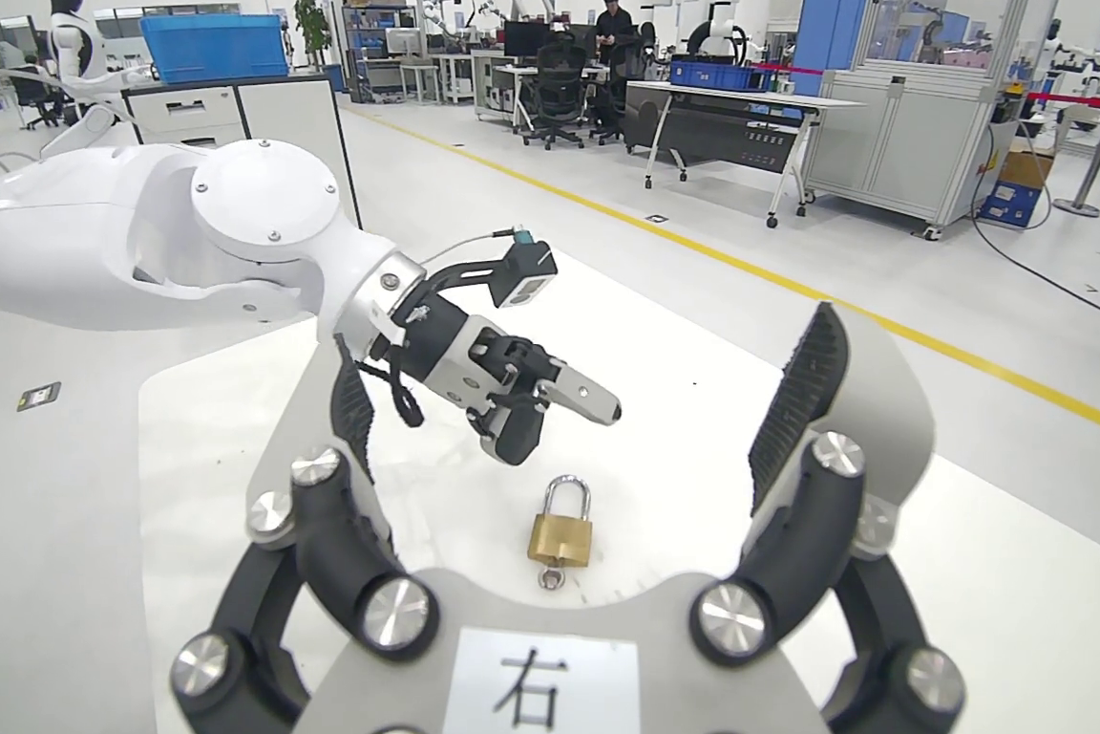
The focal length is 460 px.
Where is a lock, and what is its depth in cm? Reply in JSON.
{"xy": [562, 540], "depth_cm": 33.7}
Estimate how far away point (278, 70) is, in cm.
195.5
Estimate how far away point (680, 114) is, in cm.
328.2
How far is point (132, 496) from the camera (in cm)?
117.6
